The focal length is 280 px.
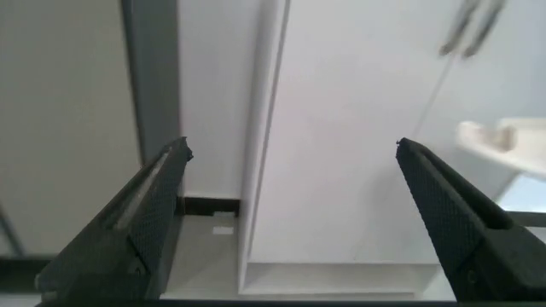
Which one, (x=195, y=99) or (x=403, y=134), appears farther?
(x=195, y=99)

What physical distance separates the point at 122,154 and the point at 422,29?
371 mm

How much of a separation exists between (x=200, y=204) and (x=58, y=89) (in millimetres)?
453

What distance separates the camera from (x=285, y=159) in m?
0.369

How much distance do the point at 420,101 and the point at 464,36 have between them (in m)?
0.080

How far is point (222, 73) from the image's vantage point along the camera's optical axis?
1.660 ft

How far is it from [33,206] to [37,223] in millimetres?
38

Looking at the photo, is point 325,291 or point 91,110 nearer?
point 91,110

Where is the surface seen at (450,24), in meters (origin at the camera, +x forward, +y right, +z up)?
(0.285, 0.184, 0.139)

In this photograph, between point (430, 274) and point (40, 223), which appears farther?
point (430, 274)

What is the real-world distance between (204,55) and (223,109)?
11.1 centimetres

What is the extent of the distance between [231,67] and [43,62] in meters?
0.285

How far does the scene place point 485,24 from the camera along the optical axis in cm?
28.9

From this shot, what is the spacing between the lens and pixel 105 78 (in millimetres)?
285

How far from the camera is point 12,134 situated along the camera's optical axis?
0.310 meters

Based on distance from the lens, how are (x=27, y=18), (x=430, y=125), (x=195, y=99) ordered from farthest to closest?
1. (x=195, y=99)
2. (x=430, y=125)
3. (x=27, y=18)

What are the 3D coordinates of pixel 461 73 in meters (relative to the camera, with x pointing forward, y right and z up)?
(0.322, 0.220, 0.099)

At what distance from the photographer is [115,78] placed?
0.285 metres

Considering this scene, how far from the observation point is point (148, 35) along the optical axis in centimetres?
30.0

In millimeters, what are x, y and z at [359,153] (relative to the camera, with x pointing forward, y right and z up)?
(378, 118, 6)

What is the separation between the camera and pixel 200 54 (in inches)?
18.91

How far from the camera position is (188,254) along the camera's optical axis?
0.597 metres

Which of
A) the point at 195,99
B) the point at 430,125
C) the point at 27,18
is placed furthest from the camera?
the point at 195,99
